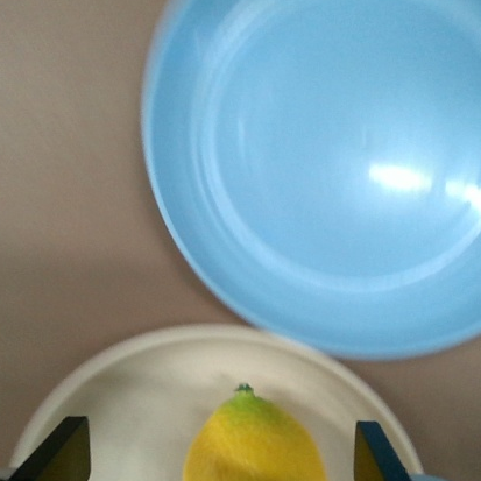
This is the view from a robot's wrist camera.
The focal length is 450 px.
* **EE-frame delta to the lemon at pixel 257,469:** 13 millimetres right, 17 millimetres down and 11 millimetres forward.
